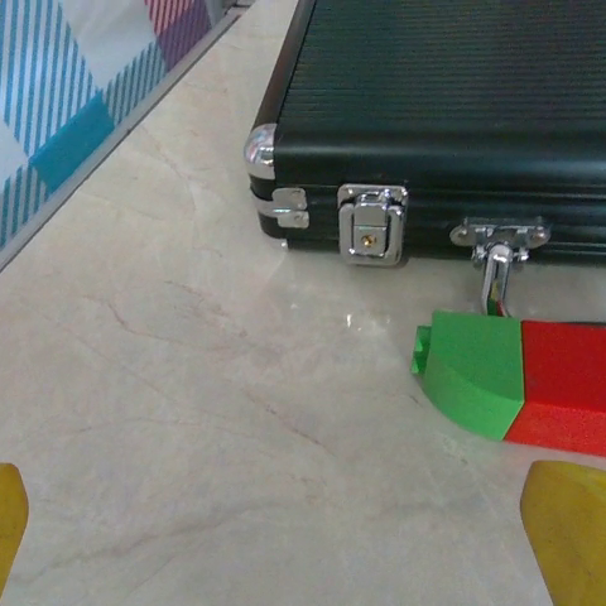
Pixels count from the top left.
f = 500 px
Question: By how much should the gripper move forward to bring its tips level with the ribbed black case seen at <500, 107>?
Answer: 5.0 inches

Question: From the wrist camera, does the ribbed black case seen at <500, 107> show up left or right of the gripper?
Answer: right

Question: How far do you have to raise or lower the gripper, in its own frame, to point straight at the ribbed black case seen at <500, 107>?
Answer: up 2.3 inches

